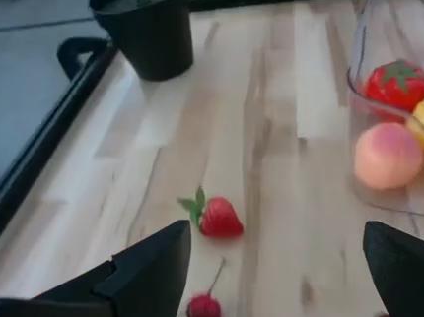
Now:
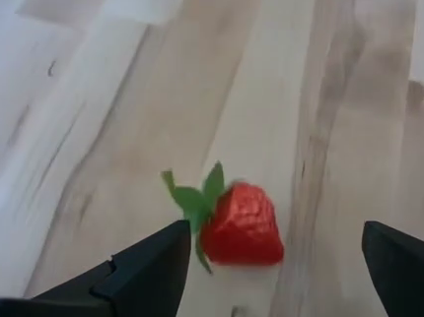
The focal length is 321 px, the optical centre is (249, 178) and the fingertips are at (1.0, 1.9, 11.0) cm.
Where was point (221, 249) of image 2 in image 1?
[209, 230]
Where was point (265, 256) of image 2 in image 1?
[233, 231]
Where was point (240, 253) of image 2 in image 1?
[219, 231]
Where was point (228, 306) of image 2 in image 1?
[218, 260]
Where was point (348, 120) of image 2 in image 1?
[268, 163]
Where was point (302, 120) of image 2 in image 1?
[244, 168]
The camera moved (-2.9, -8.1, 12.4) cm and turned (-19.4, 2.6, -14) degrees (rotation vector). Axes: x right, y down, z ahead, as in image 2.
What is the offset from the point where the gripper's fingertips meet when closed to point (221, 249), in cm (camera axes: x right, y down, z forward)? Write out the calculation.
In image 1: (209, 230)
Lens distortion: small
Corrected for the turn = (209, 230) rotated by (19.4, -2.6, 14) degrees = (196, 108)
Disparity in y = 108 - 249 = -141 px
Pixels from centre = 108 - 178 = -70 px
Depth = (focal length * move down - pixels from centre * move ahead) / disparity = (321 * (-8.1) - (-70) * 12.4) / (-141) = (-2600.1 - (-868)) / (-141) = -1732.1 / (-141) = 12.3 cm
Right of the camera = (x - centre x) * depth / focal length = (221 - 249) * 12.3 / 321 = -1.1 cm
Down from the camera = (y - centre y) * depth / focal length = (249 - 178) * 12.3 / 321 = 2.7 cm
From the fingertips = (right, down, depth) - fingertips = (-1.1, 2.7, 12.3) - (1.0, 1.9, 11.0) = (-2.1, 0.8, 1.3) cm
Is that point where the fingertips would close? maybe
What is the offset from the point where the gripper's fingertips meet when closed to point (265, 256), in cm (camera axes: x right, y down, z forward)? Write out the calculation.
In image 1: (233, 231)
Lens distortion: small
Corrected for the turn = (233, 231) rotated by (19.4, -2.6, 14) degrees = (219, 115)
Disparity in y = 115 - 256 = -141 px
Pixels from centre = 115 - 178 = -63 px
Depth = (focal length * move down - pixels from centre * move ahead) / disparity = (321 * (-8.1) - (-63) * 12.4) / (-141) = (-2600.1 - (-781.2)) / (-141) = -1818.9 / (-141) = 12.9 cm
Right of the camera = (x - centre x) * depth / focal length = (265 - 249) * 12.9 / 321 = 0.6 cm
Down from the camera = (y - centre y) * depth / focal length = (256 - 178) * 12.9 / 321 = 3.1 cm
From the fingertips = (right, down, depth) - fingertips = (0.6, 3.1, 12.9) - (1.0, 1.9, 11.0) = (-0.4, 1.2, 1.9) cm
Is that point where the fingertips would close? no
